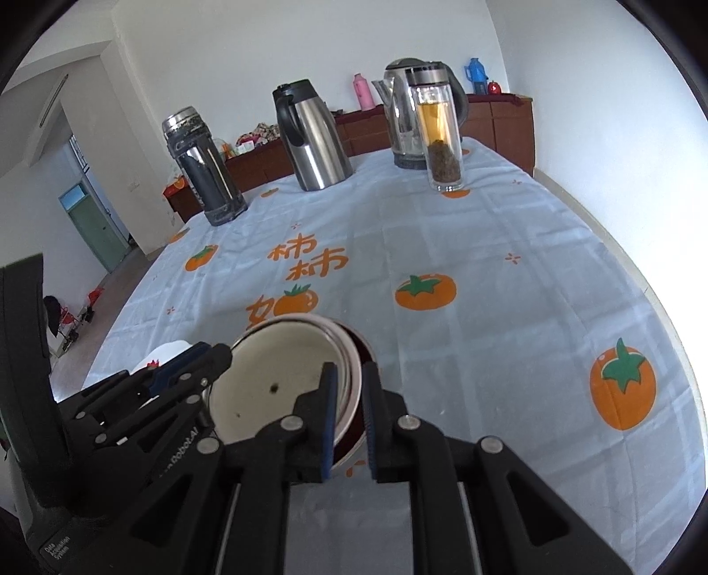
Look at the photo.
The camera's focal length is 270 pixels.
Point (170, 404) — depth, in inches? approx. 4.1 in
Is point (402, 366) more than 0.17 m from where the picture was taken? yep
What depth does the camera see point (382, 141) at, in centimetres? approx. 191.5 cm
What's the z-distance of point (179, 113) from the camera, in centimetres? approx. 43.2 cm
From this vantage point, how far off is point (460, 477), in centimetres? approx. 6.4 cm
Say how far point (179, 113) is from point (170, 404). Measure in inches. approx. 26.3 in
